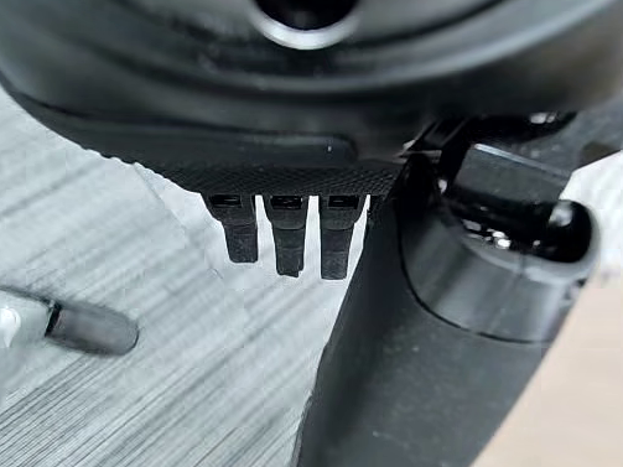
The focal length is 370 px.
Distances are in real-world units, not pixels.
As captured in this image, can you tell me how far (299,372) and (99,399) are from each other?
28.7 cm

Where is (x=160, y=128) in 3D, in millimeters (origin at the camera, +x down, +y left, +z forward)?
(-17, 24, 63)

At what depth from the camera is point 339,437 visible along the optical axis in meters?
0.07

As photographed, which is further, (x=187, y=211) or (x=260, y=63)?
(x=187, y=211)

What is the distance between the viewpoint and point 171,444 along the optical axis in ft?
1.72

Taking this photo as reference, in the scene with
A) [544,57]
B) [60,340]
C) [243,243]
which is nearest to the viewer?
[544,57]

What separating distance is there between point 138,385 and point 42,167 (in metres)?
0.33

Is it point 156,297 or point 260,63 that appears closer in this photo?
point 260,63

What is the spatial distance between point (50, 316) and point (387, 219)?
553 millimetres

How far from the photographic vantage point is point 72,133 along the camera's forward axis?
0.07 metres

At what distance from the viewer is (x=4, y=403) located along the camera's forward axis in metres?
0.47

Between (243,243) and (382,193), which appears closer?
(382,193)

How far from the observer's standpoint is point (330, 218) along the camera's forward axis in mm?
143

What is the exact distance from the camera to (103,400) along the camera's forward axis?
0.51m

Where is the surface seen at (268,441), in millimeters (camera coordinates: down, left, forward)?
(326, 68, 568)

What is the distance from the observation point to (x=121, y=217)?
56.2 centimetres

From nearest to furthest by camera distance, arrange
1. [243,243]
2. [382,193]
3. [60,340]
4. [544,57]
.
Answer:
[544,57] < [382,193] < [243,243] < [60,340]

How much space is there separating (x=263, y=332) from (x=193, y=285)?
13.2 cm

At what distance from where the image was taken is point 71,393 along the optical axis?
500 mm

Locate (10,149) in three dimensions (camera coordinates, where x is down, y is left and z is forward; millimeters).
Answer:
(-112, 405, 530)

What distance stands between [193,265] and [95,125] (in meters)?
0.55

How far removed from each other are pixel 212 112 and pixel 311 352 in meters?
0.60

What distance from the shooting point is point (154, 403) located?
528 millimetres
